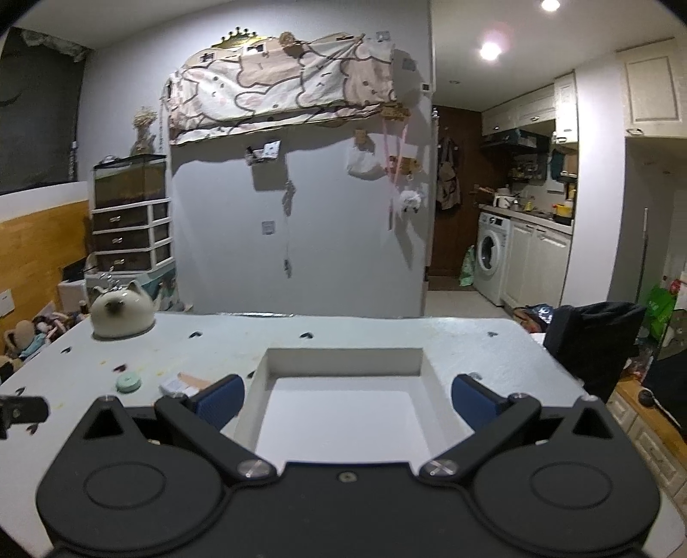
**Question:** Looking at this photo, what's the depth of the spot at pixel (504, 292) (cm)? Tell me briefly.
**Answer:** About 264.0 centimetres from the camera.

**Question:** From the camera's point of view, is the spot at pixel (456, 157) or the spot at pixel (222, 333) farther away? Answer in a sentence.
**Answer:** The more distant is the spot at pixel (456, 157).

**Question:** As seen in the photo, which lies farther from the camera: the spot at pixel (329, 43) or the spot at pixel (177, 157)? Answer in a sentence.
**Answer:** The spot at pixel (177, 157) is more distant.

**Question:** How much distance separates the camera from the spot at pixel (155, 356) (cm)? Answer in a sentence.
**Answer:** I'd estimate 55.8 centimetres.

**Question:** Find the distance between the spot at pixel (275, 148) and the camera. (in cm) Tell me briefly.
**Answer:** About 113.2 centimetres.

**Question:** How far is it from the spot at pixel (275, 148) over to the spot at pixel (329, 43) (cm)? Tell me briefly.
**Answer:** About 50.6 centimetres.

